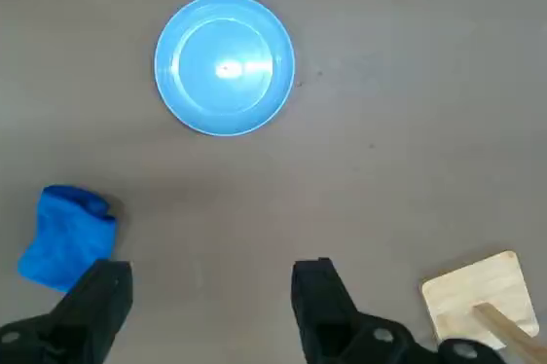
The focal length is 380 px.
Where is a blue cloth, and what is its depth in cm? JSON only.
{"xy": [68, 235], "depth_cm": 54.8}
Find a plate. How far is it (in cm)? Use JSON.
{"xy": [225, 65], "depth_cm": 54.9}
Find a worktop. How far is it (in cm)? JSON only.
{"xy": [410, 27], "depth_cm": 55.0}
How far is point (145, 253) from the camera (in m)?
0.594
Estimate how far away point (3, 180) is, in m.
0.573
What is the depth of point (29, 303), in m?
0.604
